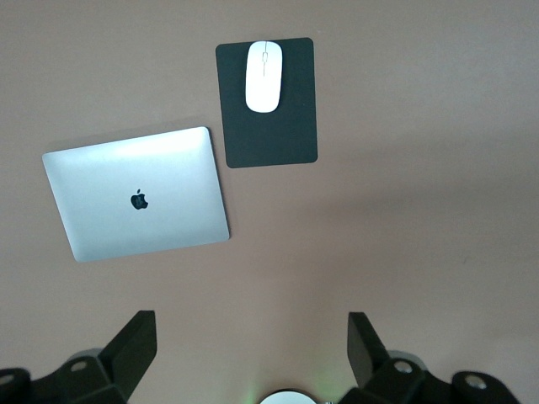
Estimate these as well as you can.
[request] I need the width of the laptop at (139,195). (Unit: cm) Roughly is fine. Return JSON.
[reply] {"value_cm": 21}
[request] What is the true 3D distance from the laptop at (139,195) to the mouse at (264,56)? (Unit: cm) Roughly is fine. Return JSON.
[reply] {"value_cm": 33}
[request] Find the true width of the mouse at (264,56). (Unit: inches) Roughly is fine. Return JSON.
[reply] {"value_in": 2}
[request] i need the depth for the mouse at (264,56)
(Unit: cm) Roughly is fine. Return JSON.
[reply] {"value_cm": 53}
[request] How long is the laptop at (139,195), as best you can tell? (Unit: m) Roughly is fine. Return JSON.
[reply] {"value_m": 0.30}
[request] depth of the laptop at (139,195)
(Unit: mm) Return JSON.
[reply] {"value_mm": 596}
